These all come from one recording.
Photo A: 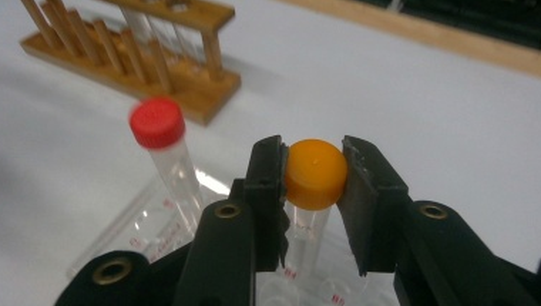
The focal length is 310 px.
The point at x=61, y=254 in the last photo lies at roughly 219 millimeters from the camera.
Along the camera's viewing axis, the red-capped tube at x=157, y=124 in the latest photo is 123 millimeters out.
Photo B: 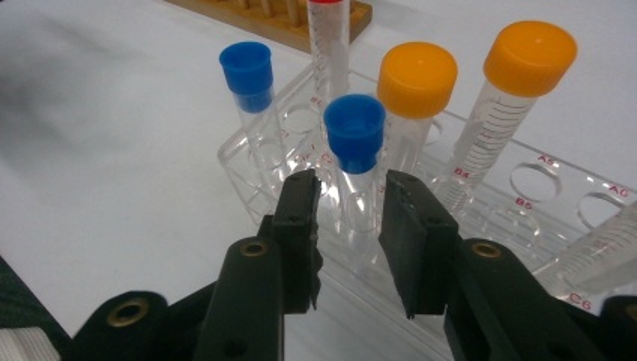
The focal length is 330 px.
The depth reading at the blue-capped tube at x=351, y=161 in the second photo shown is 75 millimeters.
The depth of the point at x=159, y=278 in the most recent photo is 188 millimeters.
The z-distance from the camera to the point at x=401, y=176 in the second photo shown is 94 millimeters.
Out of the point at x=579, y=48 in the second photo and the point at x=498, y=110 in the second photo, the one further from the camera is the point at x=579, y=48 in the second photo.
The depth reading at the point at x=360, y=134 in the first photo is 288 millimeters.
